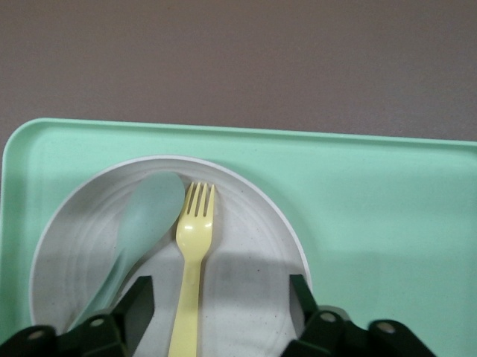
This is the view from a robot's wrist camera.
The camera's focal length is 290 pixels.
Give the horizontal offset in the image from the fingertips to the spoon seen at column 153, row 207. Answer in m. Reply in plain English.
Seen from the wrist camera, the spoon seen at column 153, row 207 is offset from the fingertips by 0.047 meters left.
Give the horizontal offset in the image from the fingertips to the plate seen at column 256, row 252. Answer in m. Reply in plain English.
Seen from the wrist camera, the plate seen at column 256, row 252 is offset from the fingertips by 0.023 meters right.
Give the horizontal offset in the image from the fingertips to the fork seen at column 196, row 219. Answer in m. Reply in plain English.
Seen from the wrist camera, the fork seen at column 196, row 219 is offset from the fingertips by 0.020 meters left.
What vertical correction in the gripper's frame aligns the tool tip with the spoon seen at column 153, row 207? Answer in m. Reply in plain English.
The TCP, moving up or down in gripper coordinates to center on the spoon seen at column 153, row 207, needs to go 0.037 meters up.
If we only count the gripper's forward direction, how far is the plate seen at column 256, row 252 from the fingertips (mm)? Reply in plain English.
Depth-wise, along the approach, the plate seen at column 256, row 252 lies in front of the fingers by 54 millimeters.
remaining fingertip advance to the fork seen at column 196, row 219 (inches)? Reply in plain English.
The approach-axis offset between the TCP and the fork seen at column 196, row 219 is 1.7 inches.
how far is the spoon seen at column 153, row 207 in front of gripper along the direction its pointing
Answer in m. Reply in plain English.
The forward offset of the spoon seen at column 153, row 207 from the gripper's fingertips along the gripper's axis is 0.034 meters.
